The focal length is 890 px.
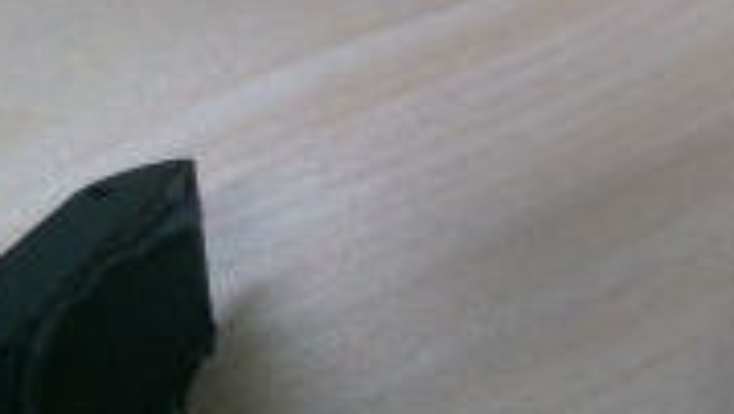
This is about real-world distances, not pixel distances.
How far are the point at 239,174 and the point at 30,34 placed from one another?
3.9 cm

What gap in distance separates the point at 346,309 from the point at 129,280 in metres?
0.036

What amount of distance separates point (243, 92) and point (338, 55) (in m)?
0.014

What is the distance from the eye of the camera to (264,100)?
0.398 feet

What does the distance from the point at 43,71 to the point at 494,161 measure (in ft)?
0.206

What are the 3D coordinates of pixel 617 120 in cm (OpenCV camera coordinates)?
(3.3, -1.1, 11.4)

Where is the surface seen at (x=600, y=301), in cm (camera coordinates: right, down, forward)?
(2.8, 1.1, 10.4)

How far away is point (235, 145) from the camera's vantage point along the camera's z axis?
119 millimetres

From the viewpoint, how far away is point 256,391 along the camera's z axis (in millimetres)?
104

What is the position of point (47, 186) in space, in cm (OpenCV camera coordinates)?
(-4.0, -0.3, 11.9)

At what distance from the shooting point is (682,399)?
9.8 centimetres

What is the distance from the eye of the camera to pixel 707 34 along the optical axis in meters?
0.118

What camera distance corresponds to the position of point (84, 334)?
0.229 feet

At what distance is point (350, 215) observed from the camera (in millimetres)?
112

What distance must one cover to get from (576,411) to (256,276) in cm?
4.1

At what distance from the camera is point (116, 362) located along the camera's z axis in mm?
74

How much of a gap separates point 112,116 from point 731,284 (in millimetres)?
82

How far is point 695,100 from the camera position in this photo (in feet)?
0.373
